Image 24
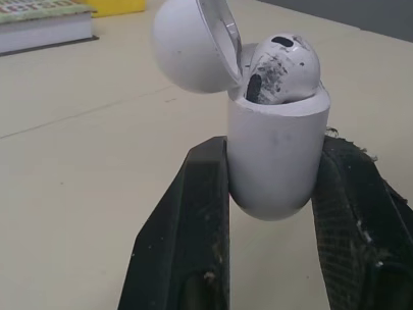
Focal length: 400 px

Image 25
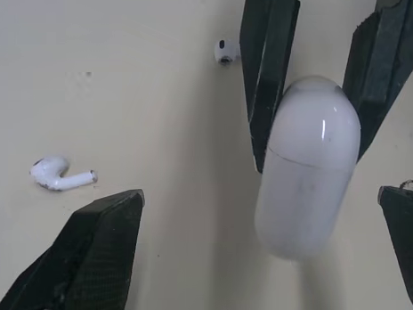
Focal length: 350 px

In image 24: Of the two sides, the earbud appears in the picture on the right.
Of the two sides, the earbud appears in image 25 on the left.
